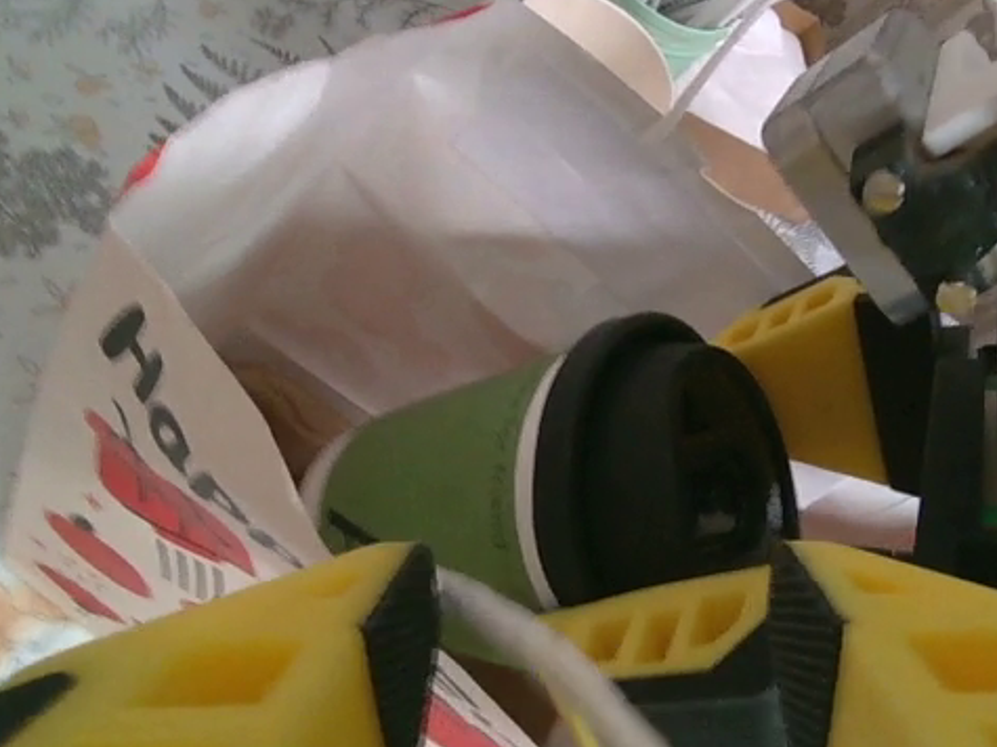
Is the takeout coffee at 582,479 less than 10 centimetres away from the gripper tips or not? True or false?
true
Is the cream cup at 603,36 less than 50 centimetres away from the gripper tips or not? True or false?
true
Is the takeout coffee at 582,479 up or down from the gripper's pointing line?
down
